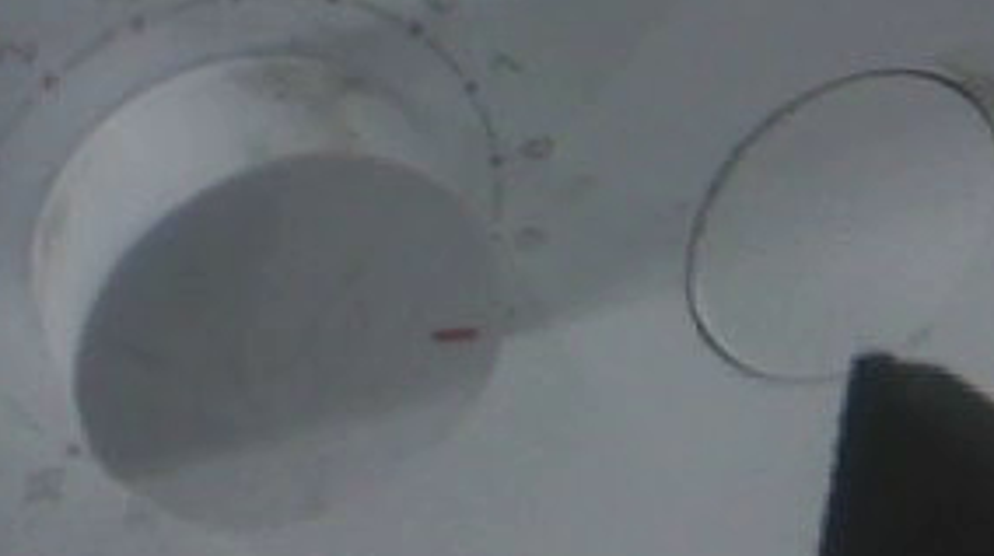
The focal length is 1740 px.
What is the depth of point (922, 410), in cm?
10.8
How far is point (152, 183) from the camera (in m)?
0.138
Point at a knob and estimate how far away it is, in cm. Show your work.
Location: (264, 264)
Edge pixels: (160, 84), (362, 488)
Span in the image = √((362 - 160)² + (488 - 84)²) = 452 px
Real span ≈ 4.0 cm
Distance = focal length · real span / span in the image = 1740 · 4.0 / 452 = 15.4 cm
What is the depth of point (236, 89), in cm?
14.4
